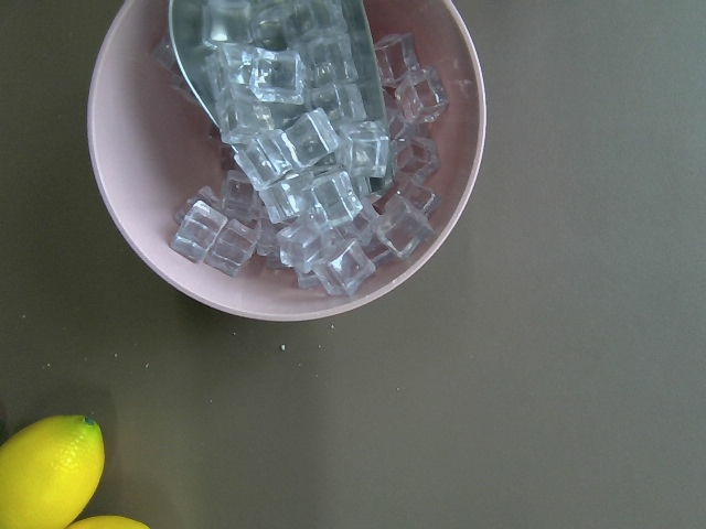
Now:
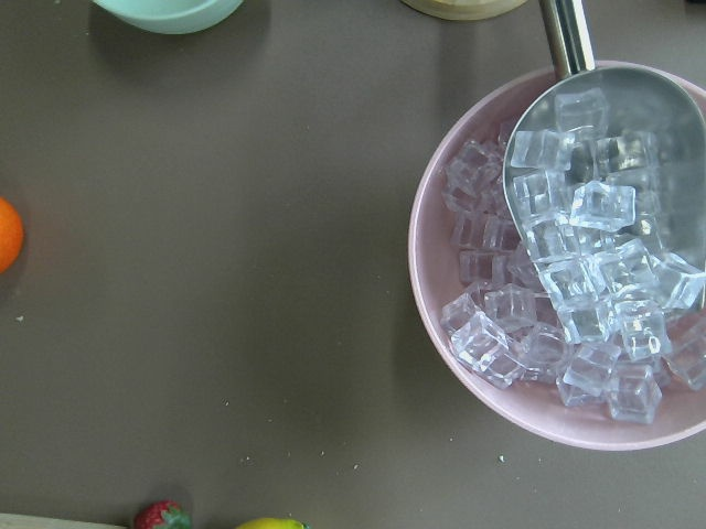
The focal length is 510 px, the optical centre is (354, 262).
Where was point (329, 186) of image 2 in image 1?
hidden
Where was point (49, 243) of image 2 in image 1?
out of view
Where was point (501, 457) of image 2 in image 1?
[282, 346]
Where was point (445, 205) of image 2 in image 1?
[184, 99]
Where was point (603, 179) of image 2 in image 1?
[293, 50]
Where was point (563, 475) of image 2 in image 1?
[342, 359]
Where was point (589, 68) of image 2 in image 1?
out of view
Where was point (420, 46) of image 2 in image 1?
out of view
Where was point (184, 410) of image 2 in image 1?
out of view
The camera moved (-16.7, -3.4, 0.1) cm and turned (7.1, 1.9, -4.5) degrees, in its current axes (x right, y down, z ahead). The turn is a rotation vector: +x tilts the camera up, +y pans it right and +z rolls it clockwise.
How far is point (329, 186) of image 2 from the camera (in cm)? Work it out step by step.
Match in image 1: hidden, so can't triangulate
Depth by eye ≈ 36.7 cm
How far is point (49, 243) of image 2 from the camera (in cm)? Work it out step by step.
Match in image 1: out of view, so can't triangulate
Depth by eye ≈ 36.9 cm
